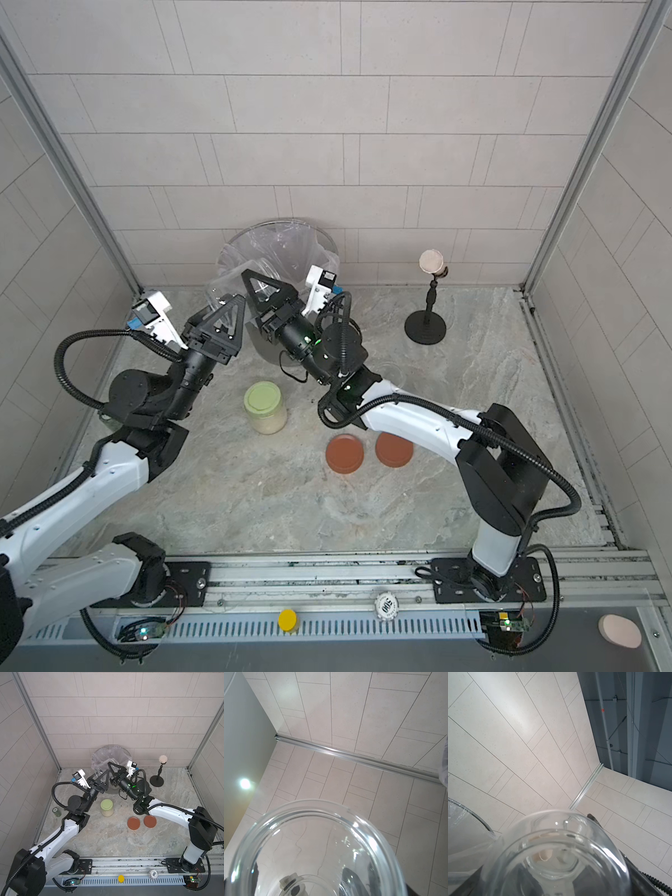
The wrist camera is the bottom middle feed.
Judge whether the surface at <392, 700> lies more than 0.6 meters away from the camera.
No
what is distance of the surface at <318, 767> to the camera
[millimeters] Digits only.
711
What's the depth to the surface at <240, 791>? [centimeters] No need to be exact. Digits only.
59
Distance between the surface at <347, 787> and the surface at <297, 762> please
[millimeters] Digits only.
325
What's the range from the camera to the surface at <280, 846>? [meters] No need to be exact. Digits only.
0.10
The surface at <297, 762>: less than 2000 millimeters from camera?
Yes
